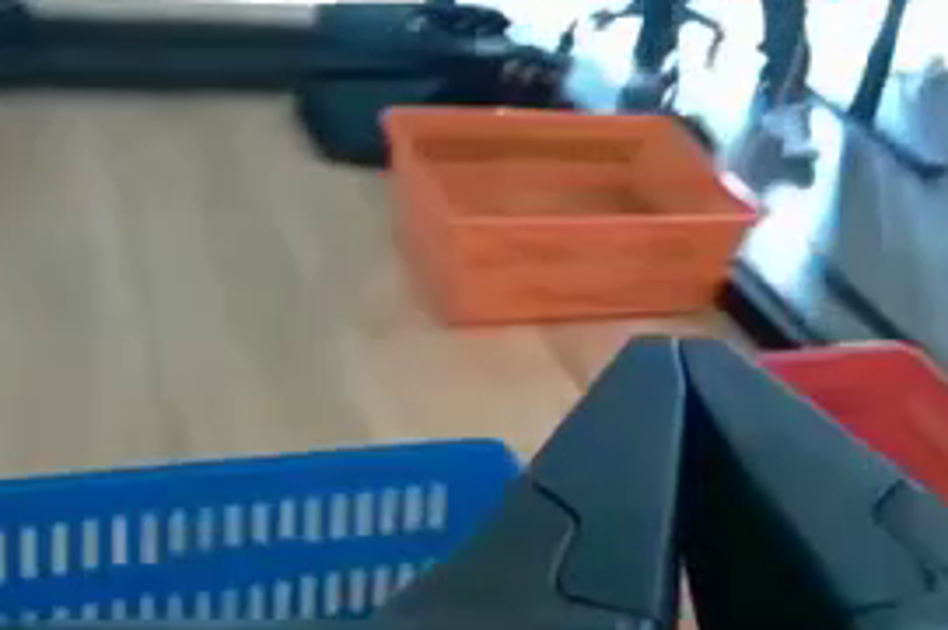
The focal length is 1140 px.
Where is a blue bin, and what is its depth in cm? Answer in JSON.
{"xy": [260, 537], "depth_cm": 30.1}
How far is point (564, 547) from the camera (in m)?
0.065
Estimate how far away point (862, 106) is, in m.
3.560
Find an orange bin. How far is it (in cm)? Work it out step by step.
Location: (578, 236)
Edge pixels: (400, 217), (757, 217)
Span in pixels = 757 − 400 = 357 px
Physical span ≈ 15.9 cm
Depth = focal length × physical span ÷ span in pixels = 1140 × 15.9 ÷ 357 = 50.8 cm
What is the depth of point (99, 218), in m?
0.501
